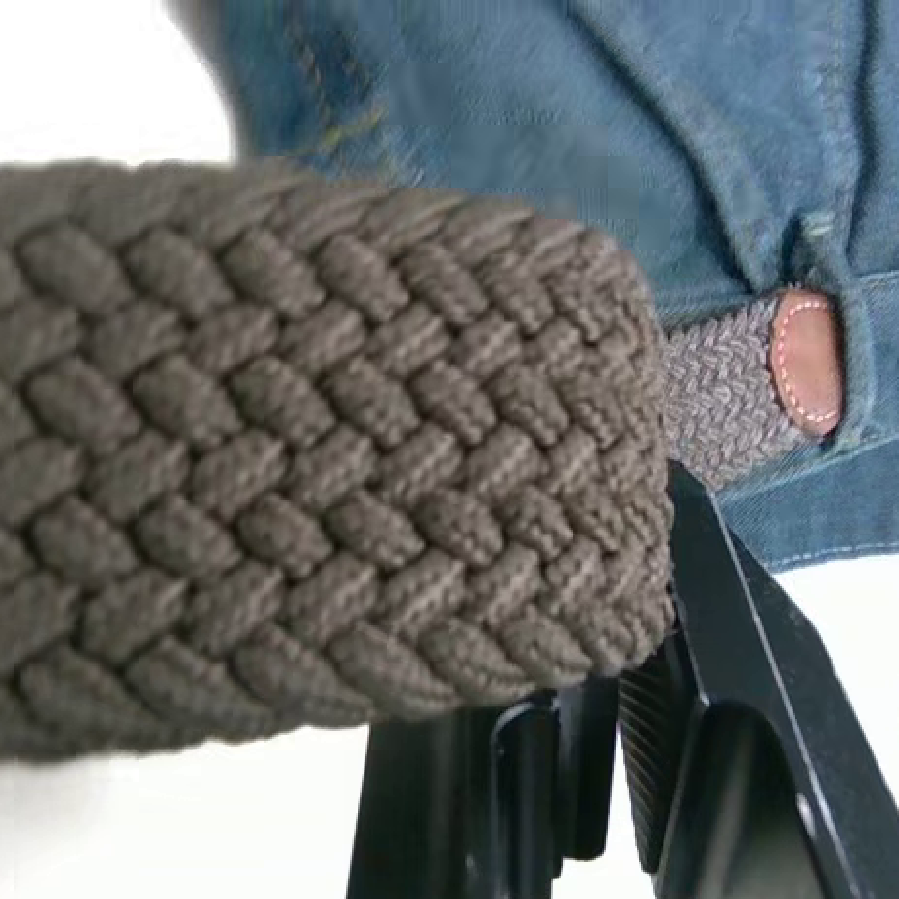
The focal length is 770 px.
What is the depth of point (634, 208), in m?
0.139
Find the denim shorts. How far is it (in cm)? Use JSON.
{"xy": [763, 145], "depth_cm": 14.9}
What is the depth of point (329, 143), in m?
0.119
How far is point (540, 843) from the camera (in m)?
0.062
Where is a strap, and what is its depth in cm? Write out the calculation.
Position in the image: (268, 448)
Endpoints: (270, 165), (281, 730)
Apparent size = sqrt((281 - 270)**2 + (730 - 165)**2) = 565 px
Actual size ~ 4.1 cm
Distance = focal length * actual size / apparent size = 770 * 4.1 / 565 = 5.6 cm
